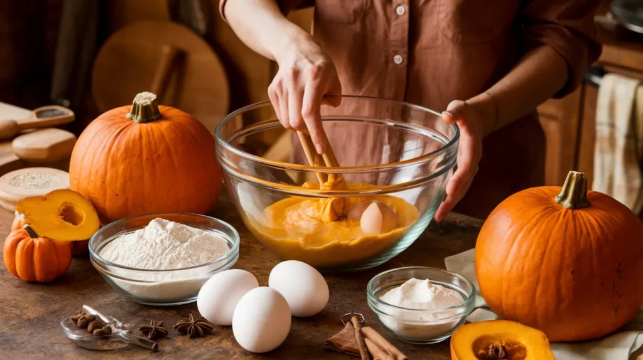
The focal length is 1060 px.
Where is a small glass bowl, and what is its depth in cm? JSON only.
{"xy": [162, 279], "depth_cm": 112.6}
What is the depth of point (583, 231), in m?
1.076
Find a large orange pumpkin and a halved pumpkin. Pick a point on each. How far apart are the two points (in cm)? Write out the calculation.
Large orange pumpkin: at (145, 162), depth ≈ 128.4 cm
Halved pumpkin: at (59, 216), depth ≈ 123.4 cm
Gap across the image ≈ 11.2 cm
Depth gap = 128.4 - 123.4 = 5.0 cm
Distance = sqrt(gap across the image^2 + depth gap^2) = sqrt(11.2^2 + 5.0^2) = 12.3 cm
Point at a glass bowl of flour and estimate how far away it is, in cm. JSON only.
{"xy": [162, 254], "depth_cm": 115.0}
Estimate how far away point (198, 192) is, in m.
1.322
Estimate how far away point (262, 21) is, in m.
1.355
